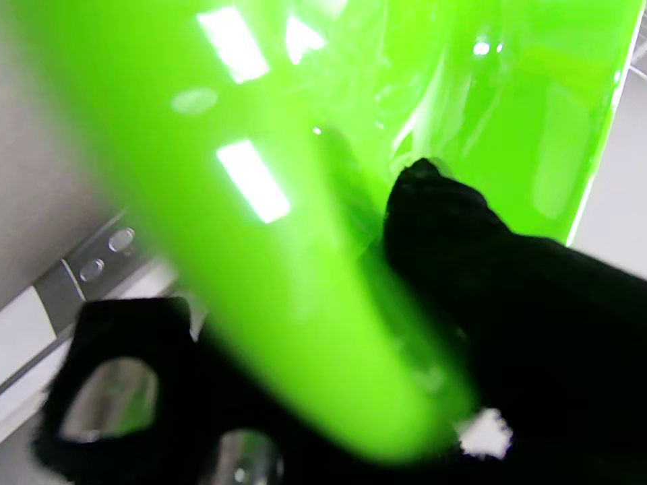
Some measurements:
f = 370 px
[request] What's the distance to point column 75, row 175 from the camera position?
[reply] 277 mm
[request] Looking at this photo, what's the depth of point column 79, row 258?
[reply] 368 mm
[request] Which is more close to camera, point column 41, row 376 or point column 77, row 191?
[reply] point column 77, row 191
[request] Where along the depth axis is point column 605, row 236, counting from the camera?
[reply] 307 mm
